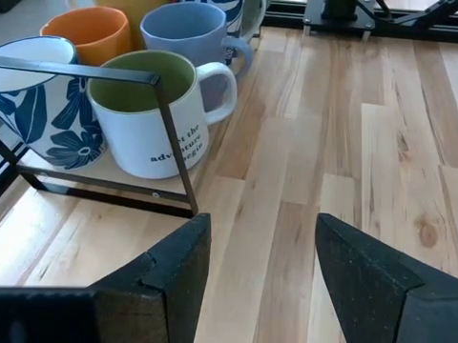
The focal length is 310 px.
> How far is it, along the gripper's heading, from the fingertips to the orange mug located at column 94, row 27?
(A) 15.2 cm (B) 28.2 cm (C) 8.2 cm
(B)
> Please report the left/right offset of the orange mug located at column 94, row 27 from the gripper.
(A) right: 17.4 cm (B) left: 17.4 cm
(B)
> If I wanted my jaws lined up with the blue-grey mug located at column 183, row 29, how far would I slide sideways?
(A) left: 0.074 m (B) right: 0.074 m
(A)
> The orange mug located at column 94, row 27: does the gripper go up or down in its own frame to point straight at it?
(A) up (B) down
(A)
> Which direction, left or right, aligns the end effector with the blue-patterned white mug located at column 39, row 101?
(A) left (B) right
(A)
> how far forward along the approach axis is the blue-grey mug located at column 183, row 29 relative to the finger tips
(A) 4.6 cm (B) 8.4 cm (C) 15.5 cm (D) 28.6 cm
(D)
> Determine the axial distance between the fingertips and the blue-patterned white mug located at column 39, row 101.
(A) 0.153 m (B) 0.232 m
(A)
